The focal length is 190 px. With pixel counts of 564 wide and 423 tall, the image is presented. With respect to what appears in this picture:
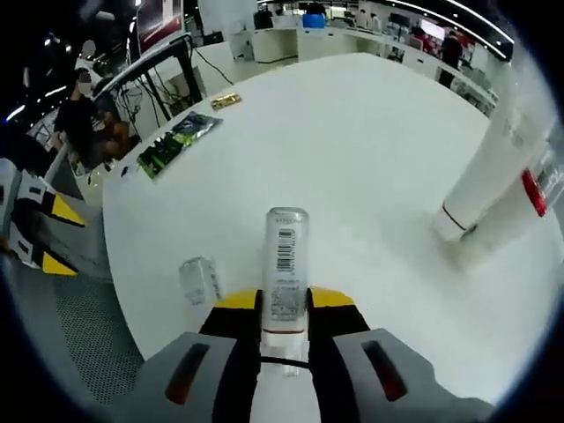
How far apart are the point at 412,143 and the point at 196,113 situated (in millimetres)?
424

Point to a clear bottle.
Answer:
(284, 264)

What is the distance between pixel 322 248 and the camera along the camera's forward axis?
172 mm

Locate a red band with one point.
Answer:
(531, 188)

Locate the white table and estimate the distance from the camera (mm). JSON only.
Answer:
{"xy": [352, 150], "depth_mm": 239}

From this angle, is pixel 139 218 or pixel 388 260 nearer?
pixel 388 260

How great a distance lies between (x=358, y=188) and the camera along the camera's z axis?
8.09 inches

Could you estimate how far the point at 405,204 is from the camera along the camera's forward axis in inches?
7.43

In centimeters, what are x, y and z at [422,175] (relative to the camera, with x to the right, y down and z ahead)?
(19.9, -4.6, 21.0)

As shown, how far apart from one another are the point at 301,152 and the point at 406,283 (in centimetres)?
20.2

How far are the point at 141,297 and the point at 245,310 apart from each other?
0.547ft

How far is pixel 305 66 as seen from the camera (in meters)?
0.463

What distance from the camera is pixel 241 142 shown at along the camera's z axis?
0.263m

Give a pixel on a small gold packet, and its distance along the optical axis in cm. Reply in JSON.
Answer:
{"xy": [225, 100], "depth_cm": 35.0}

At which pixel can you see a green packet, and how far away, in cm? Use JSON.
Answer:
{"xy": [176, 141], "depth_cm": 28.0}

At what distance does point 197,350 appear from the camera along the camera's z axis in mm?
50

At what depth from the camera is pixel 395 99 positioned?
33.9 centimetres

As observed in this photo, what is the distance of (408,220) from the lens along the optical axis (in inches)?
6.98

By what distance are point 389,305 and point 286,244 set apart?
121 millimetres

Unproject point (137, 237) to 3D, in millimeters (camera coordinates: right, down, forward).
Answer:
(-193, 40, 191)

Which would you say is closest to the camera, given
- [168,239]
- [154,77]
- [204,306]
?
[204,306]

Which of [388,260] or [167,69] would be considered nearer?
[388,260]
